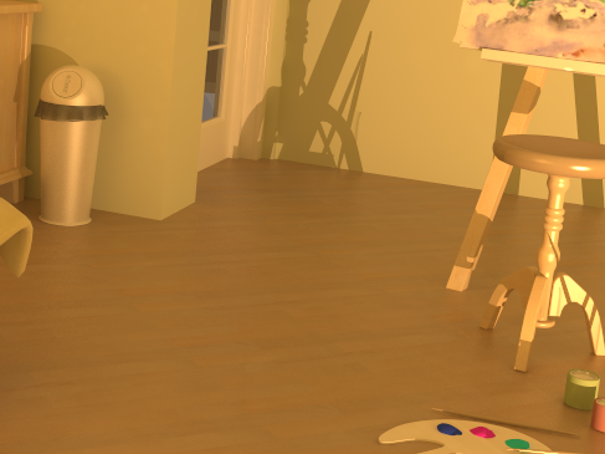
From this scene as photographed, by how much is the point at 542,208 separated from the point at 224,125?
1440mm

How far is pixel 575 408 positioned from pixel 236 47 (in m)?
2.80

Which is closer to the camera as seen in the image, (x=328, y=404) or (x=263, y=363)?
(x=328, y=404)

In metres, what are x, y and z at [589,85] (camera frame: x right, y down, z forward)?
(1.22, -0.61, 4.77)

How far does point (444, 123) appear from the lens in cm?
497

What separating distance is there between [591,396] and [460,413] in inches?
13.2

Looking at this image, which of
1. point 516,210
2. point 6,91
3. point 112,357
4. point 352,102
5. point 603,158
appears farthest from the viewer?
point 352,102

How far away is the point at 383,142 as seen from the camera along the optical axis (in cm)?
506

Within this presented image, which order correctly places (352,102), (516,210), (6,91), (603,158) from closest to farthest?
(603,158) → (6,91) → (516,210) → (352,102)

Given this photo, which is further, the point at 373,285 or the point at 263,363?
the point at 373,285

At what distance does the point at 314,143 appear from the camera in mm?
5149

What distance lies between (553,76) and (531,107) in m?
1.52

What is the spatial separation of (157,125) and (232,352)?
1.31 m

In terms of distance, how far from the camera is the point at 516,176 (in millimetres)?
4933

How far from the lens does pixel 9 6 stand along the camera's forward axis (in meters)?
3.59

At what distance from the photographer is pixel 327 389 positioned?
8.49ft

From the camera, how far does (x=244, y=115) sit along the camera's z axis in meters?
5.10

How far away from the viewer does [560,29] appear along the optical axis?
3248mm

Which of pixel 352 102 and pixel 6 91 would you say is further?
pixel 352 102

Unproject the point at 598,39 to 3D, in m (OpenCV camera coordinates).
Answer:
(0.85, -0.54, 3.20)

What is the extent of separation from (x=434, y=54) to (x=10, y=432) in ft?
10.4

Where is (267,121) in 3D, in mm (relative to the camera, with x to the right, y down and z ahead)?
(-163, -496, 5154)

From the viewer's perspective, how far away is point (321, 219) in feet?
13.6
